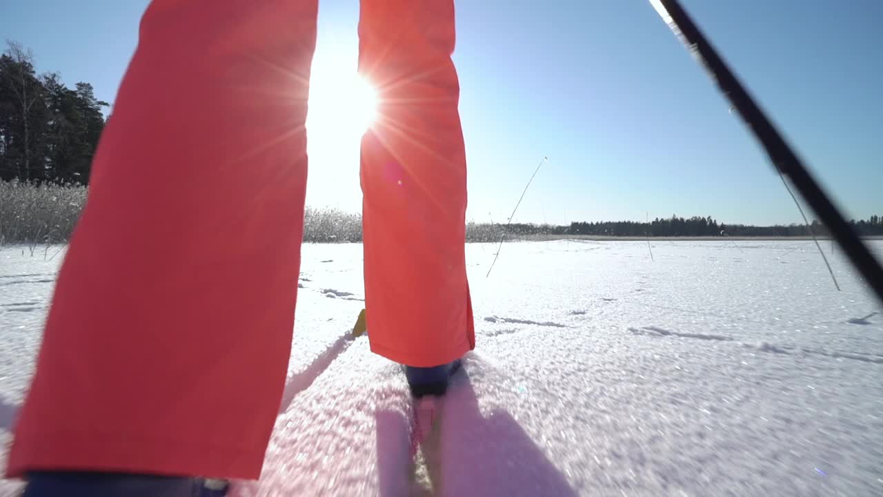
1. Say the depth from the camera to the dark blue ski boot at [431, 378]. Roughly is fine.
It's about 71 cm away.
